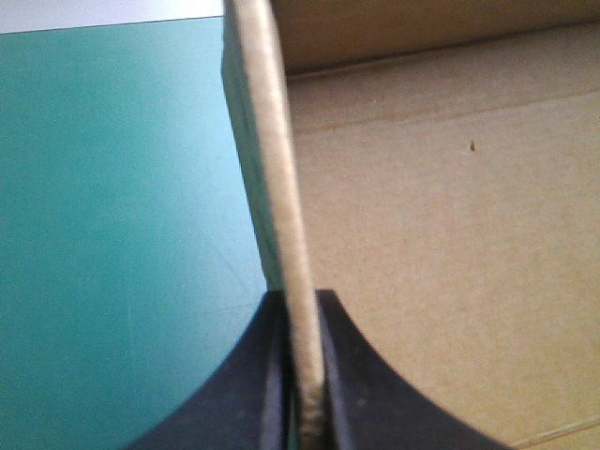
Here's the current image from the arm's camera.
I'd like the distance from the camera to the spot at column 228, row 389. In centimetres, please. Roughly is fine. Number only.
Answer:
7
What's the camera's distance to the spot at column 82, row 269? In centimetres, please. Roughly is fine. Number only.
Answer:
36
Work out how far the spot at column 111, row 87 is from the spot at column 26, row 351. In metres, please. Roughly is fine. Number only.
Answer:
0.25
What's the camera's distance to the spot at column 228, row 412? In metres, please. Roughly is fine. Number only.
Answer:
0.07
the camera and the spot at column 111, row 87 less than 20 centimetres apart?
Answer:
Nope.
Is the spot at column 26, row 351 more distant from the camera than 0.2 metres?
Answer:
Yep.
